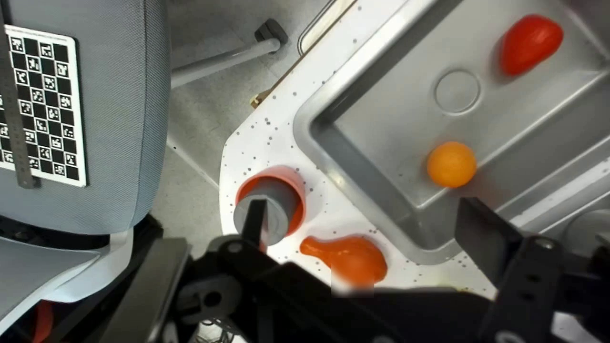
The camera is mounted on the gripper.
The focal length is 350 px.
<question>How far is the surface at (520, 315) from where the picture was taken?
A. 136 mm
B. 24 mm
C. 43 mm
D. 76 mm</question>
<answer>D. 76 mm</answer>
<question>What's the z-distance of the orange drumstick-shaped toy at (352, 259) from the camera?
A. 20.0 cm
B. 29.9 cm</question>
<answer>B. 29.9 cm</answer>
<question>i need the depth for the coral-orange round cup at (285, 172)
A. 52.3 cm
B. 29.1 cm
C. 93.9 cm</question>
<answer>B. 29.1 cm</answer>
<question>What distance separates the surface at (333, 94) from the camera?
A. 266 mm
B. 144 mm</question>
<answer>A. 266 mm</answer>
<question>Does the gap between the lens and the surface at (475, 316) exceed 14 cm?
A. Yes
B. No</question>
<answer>B. No</answer>
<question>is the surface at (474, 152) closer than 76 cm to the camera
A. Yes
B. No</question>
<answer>A. Yes</answer>
